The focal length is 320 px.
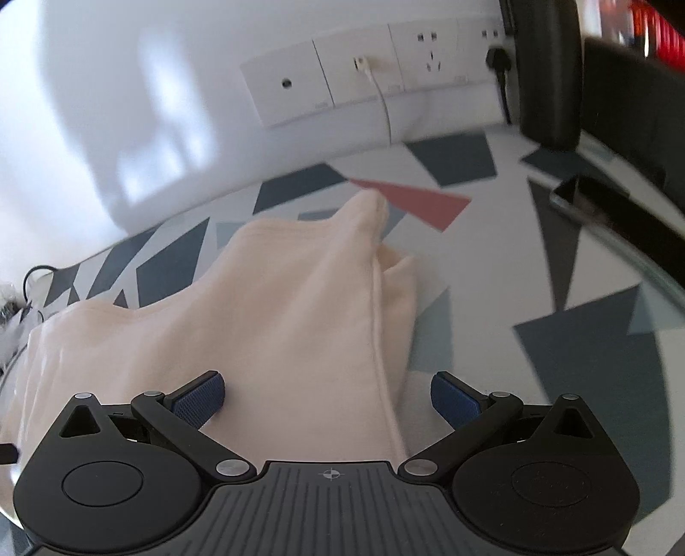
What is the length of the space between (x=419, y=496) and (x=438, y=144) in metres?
0.37

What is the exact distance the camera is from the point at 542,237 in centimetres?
20.2

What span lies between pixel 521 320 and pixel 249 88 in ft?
1.17

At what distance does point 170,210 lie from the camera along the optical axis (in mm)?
406

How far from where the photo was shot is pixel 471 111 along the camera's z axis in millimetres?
332

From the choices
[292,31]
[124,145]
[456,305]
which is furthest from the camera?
[124,145]

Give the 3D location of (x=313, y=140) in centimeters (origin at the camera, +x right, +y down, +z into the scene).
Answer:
(-1.8, -18.9, 35.8)

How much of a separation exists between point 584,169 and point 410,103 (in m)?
0.22

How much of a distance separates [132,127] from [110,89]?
0.07 m

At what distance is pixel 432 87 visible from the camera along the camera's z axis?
313mm

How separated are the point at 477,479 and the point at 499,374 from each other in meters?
0.12

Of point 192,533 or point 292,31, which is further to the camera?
point 292,31

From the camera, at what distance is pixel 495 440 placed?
0.224 ft

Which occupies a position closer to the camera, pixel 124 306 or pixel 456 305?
pixel 456 305

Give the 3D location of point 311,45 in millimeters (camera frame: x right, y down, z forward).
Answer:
(-19, -278, 274)

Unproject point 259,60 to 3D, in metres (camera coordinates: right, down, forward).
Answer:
(-0.077, -0.266, 0.282)

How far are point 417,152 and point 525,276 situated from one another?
0.21 m

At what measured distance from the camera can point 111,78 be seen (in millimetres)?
259

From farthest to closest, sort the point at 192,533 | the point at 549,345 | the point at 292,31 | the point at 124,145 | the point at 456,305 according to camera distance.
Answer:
the point at 124,145, the point at 292,31, the point at 456,305, the point at 549,345, the point at 192,533

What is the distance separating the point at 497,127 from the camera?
334mm

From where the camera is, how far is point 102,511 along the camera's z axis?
0.116ft

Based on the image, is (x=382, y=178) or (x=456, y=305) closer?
(x=456, y=305)

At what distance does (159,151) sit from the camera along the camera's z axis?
344 mm
